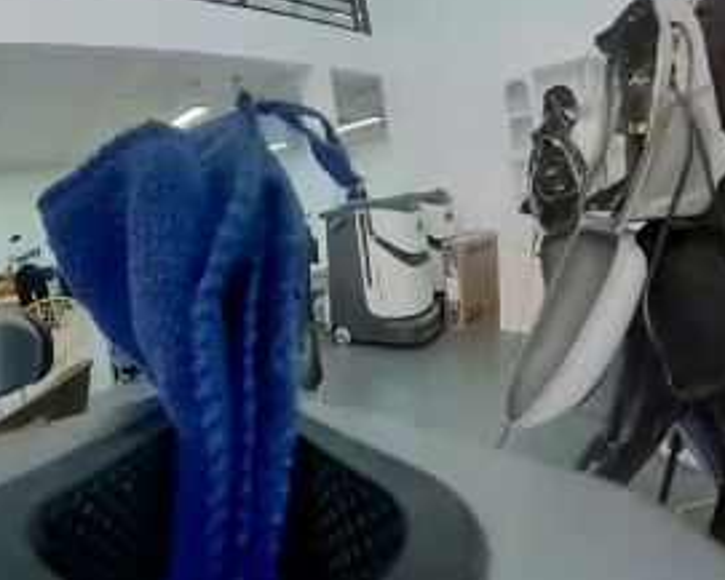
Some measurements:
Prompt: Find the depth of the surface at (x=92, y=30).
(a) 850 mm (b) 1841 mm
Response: (b)

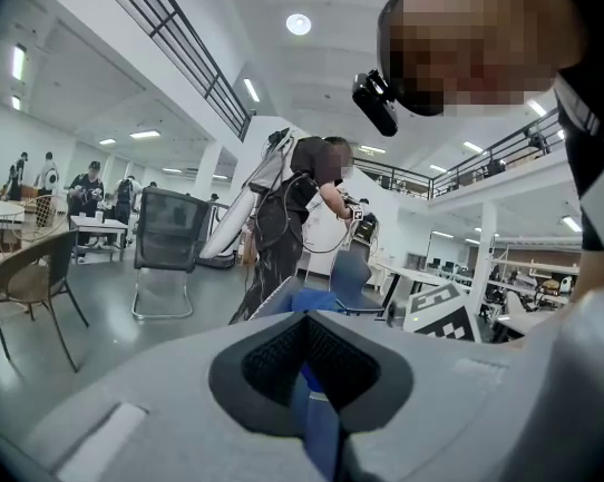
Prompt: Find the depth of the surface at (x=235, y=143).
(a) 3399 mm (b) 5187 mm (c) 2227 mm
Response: (a)

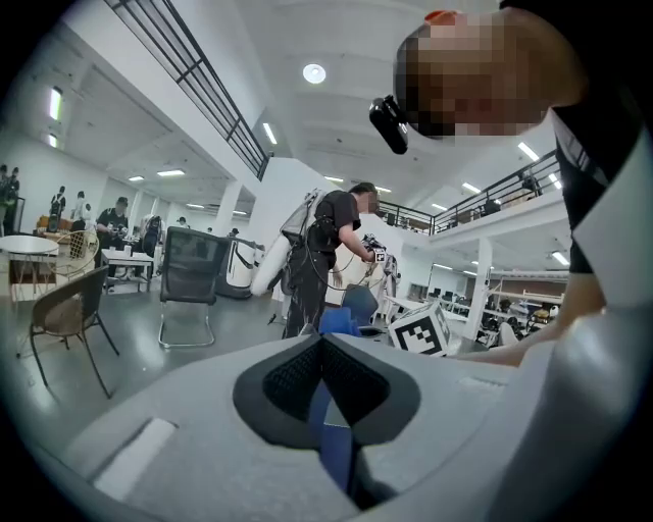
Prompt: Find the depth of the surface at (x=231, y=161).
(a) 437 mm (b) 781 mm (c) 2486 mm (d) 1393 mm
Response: (c)

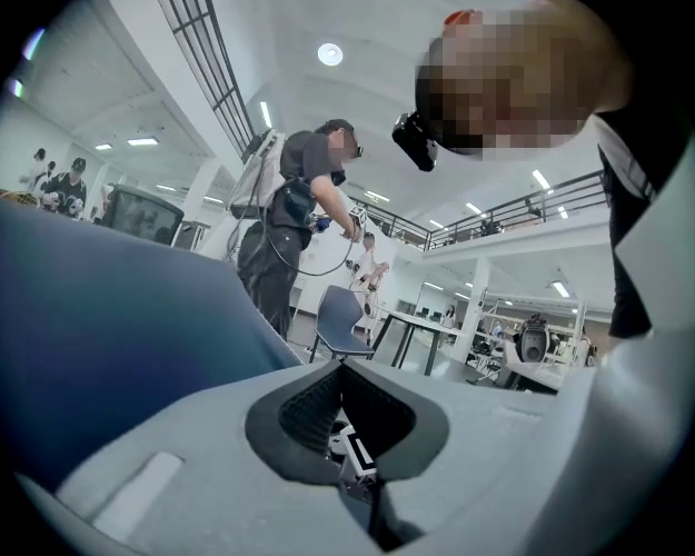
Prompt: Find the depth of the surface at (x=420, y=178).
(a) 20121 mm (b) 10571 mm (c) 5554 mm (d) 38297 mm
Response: (c)

